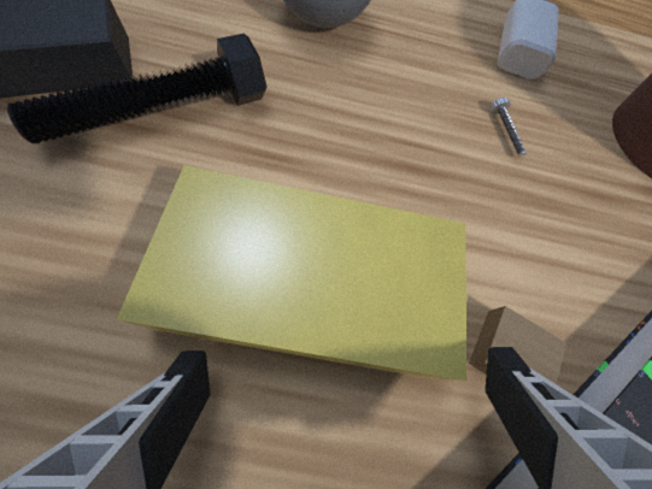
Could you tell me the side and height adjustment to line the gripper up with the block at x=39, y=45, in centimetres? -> Needs 11.7cm left and 10.1cm up to point at the block at x=39, y=45.
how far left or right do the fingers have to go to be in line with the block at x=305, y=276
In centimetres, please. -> Just about 1.3cm left.
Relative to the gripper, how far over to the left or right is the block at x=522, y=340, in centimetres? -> My estimate is 6.2cm right.
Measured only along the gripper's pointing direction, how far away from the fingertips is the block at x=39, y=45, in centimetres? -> 5.2cm or so.
